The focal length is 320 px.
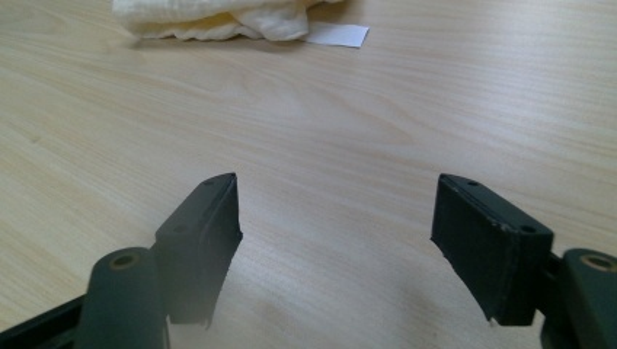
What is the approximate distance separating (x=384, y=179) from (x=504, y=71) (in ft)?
0.379

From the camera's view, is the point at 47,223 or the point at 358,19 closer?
the point at 47,223

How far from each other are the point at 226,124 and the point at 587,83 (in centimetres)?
21.1

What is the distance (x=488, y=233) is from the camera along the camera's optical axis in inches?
2.71

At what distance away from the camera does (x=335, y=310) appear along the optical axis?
118mm

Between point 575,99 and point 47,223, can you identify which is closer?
point 47,223

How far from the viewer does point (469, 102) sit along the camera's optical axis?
7.12 inches

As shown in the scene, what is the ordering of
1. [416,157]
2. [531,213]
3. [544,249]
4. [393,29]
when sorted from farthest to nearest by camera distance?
[393,29] → [416,157] → [531,213] → [544,249]

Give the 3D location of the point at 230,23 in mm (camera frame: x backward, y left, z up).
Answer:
(-233, 57, 111)

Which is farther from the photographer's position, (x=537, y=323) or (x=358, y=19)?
(x=358, y=19)

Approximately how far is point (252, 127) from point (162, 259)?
0.411 feet

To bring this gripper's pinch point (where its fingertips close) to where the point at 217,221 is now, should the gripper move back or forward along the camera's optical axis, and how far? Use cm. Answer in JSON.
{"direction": "back", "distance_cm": 3.4}

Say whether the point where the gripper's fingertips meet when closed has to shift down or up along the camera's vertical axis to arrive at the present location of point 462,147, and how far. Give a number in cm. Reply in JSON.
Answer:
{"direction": "up", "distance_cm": 2.0}

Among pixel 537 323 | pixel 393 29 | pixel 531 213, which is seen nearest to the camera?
pixel 537 323

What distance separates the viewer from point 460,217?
0.258ft

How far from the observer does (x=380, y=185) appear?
0.151m

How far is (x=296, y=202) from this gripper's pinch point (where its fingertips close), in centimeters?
3.9

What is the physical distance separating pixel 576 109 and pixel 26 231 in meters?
0.289

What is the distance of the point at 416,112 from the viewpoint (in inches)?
7.03

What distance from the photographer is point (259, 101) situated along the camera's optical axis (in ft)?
0.643

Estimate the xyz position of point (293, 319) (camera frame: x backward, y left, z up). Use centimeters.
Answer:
(-11.7, 0.5, -5.4)

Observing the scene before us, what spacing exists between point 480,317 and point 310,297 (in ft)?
0.202

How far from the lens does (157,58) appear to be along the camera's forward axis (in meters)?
0.236

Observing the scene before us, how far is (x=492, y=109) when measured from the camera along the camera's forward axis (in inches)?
6.91

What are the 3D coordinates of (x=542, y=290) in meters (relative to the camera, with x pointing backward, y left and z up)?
(-0.063, -0.047, -0.023)

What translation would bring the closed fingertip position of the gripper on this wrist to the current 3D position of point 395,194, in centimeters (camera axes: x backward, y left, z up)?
(-3.5, -3.2, -0.3)

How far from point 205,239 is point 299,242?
0.230 feet
